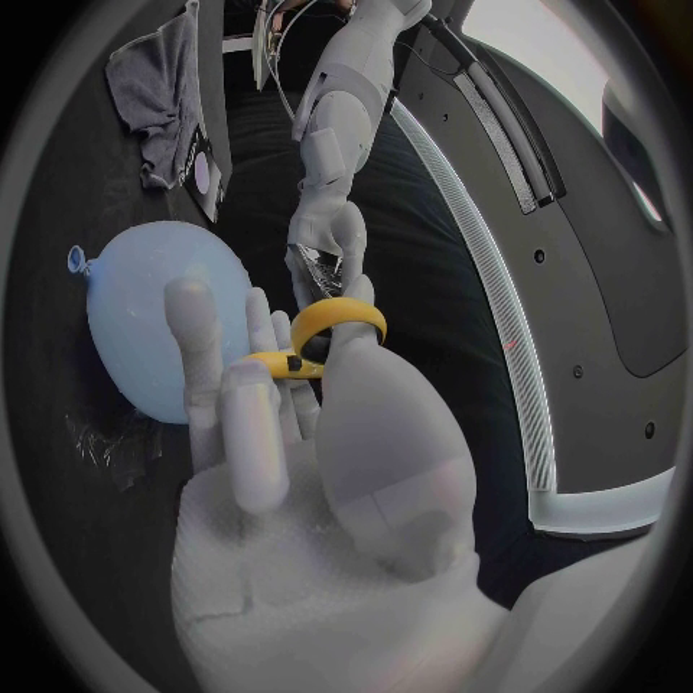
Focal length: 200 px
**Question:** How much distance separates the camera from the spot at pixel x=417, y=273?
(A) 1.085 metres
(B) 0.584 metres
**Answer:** A

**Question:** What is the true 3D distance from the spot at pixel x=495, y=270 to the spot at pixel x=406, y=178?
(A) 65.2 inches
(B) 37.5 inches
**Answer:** B

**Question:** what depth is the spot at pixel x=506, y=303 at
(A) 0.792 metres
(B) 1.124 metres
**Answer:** B

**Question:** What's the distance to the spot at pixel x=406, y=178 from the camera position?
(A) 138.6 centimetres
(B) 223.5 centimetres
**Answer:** A

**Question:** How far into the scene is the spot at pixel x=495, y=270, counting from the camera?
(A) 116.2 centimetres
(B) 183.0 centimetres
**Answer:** A

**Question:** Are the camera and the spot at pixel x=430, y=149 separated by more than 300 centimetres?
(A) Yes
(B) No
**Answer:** B

